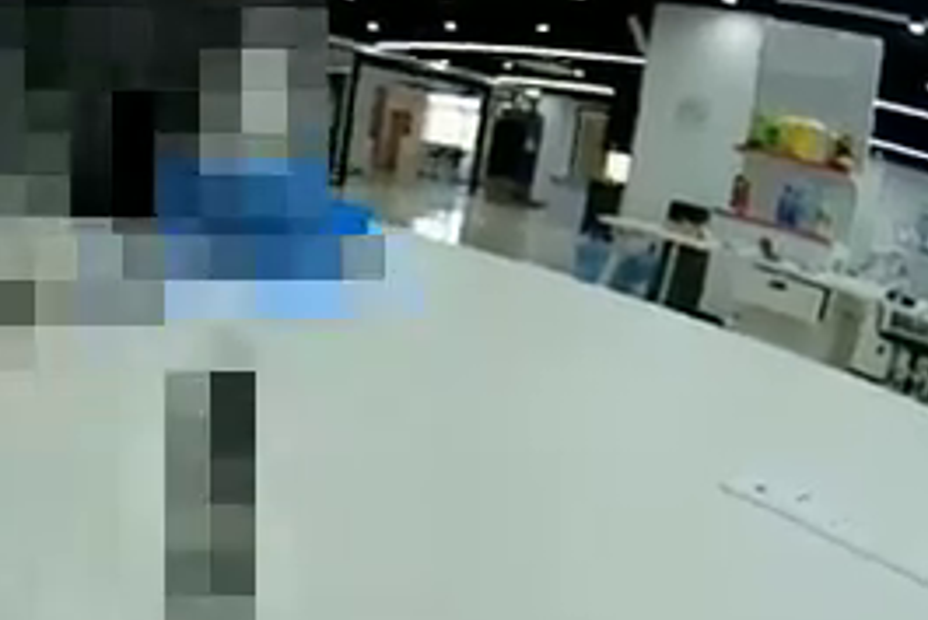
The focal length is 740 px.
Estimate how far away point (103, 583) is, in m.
0.288
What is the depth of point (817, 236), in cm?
346.6
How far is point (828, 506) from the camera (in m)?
0.469
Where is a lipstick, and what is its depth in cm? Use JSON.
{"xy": [208, 502], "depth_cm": 36.8}
